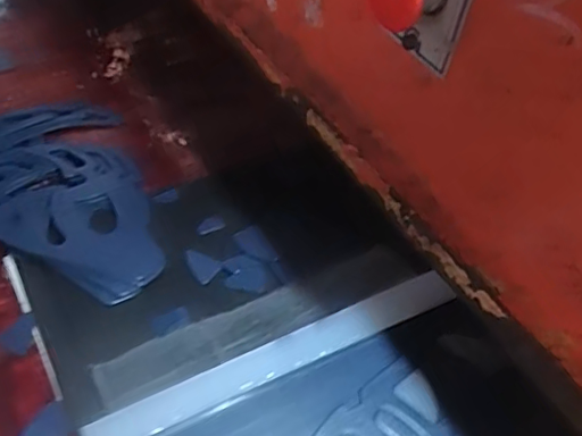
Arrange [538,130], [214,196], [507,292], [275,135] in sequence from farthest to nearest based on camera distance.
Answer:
[275,135] > [214,196] > [507,292] > [538,130]

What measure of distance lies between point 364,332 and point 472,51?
0.18m

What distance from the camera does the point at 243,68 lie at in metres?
0.68

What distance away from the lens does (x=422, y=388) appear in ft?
1.27

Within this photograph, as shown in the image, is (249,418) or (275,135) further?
(275,135)

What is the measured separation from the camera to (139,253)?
0.47 metres

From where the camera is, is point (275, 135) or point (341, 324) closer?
point (341, 324)

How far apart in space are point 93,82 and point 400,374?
0.42m

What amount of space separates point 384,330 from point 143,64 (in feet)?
1.29

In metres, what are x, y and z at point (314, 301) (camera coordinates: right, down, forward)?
(0.017, 0.061, 0.475)

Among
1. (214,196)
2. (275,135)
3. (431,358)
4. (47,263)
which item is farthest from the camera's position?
(275,135)

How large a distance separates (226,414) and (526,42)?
24.6cm

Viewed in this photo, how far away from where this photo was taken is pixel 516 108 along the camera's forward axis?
1.026 ft

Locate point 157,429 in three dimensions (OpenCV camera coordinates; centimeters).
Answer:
(-7.2, 11.5, 35.1)

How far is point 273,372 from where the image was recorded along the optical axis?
384mm

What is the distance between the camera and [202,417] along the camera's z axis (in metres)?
0.36

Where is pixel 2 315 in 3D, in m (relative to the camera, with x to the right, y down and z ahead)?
(-0.199, 0.067, 0.446)

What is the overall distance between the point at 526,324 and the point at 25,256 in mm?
341

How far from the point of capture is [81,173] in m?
0.53

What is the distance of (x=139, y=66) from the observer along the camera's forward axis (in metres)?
0.66

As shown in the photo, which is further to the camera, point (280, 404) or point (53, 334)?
point (53, 334)

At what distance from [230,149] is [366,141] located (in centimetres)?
20.2

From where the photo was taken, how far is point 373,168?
409mm
